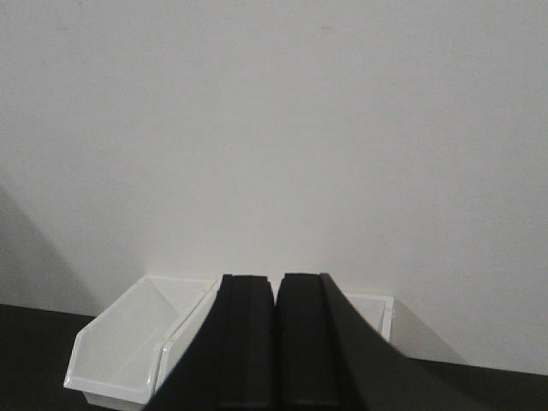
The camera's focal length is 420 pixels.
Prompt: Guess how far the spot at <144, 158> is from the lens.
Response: 783 mm.

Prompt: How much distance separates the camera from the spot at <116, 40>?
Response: 722 mm.

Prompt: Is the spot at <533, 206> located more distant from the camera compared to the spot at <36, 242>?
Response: No.

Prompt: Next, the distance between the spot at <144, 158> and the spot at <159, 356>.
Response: 348 mm.

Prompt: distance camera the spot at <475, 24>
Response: 556 mm.

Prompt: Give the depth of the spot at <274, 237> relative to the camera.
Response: 752 mm.

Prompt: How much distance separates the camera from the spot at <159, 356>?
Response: 639 mm.

